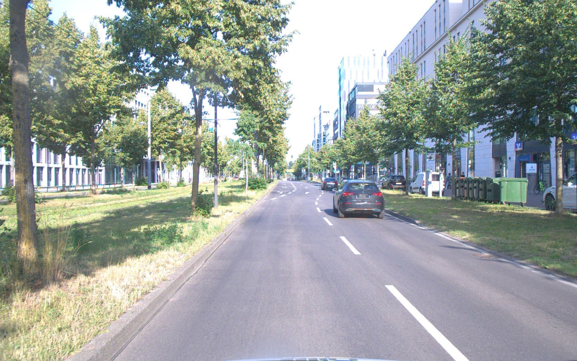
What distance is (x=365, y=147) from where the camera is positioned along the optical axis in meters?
44.4

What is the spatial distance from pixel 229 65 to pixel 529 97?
383 inches

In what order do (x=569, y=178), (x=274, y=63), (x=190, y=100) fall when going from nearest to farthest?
(x=190, y=100), (x=274, y=63), (x=569, y=178)

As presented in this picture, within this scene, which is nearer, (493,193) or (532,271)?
(532,271)

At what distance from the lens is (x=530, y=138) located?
1699 centimetres

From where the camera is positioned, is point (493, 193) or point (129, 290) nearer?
point (129, 290)

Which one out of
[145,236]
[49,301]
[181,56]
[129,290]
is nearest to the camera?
[49,301]

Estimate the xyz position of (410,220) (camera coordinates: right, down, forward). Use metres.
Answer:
(4.28, 1.49, 17.73)

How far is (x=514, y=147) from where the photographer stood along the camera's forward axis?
4658 centimetres

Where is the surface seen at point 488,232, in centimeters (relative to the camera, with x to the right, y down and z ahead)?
(531, 141, 1318)

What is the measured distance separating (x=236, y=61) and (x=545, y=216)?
35.4 ft

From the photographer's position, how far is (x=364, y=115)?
55.4m

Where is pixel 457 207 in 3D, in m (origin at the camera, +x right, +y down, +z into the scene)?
(7.04, 1.23, 20.75)

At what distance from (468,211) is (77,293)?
54.7ft

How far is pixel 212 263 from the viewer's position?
8.66 meters

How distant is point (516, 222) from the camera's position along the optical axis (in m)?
15.0

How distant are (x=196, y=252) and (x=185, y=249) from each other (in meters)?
0.29

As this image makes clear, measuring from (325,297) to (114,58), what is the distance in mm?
11291

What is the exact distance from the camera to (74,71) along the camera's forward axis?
26.8 m

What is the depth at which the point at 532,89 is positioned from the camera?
15.1m

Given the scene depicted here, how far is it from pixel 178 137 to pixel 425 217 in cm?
4445

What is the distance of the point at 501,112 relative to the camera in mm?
18502

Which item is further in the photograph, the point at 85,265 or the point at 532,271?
the point at 532,271
